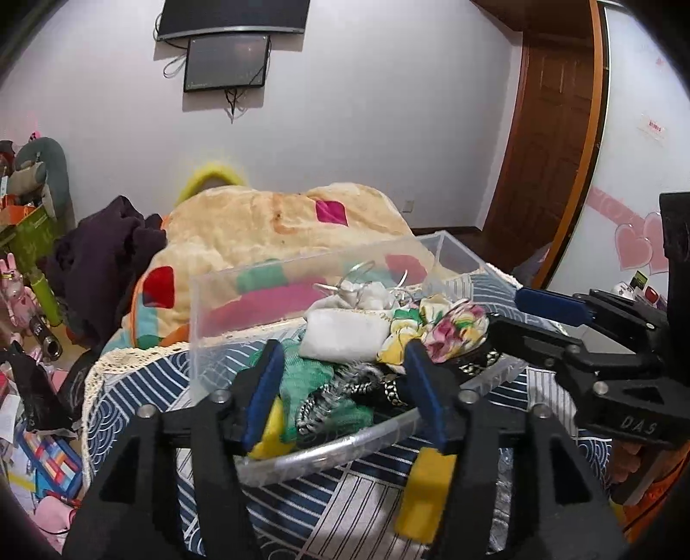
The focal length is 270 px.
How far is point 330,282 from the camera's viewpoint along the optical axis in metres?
0.249

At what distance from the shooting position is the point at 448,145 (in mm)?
1624

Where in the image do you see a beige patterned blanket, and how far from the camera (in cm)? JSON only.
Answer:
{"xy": [280, 223], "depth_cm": 60.4}

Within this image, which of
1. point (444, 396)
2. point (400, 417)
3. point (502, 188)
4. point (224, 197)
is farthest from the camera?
point (502, 188)

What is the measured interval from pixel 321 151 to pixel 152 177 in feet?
3.067

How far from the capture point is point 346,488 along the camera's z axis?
14.0 cm

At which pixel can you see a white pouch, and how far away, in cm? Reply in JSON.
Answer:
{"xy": [345, 332], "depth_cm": 18.0}

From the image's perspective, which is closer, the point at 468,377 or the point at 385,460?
the point at 468,377

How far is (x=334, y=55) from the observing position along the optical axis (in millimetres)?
1023

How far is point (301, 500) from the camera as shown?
0.130m

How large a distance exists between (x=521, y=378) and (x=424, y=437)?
0.415ft

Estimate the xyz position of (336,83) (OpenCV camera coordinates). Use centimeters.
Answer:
(-4.8, -104.0, 113.0)

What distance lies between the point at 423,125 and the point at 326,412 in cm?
178.4

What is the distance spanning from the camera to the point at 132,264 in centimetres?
43.0

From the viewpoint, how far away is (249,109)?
1.058 metres

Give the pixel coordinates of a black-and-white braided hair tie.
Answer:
[341, 388]

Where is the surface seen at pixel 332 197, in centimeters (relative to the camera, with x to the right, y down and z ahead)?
(-3.6, -22.6, 71.5)

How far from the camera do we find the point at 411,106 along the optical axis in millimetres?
1356

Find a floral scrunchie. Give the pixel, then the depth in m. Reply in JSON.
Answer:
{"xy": [449, 327], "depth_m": 0.151}

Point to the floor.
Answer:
(65,344)

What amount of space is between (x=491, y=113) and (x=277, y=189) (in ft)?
5.780

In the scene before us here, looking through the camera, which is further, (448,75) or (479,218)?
(479,218)

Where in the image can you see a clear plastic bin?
(203, 301)
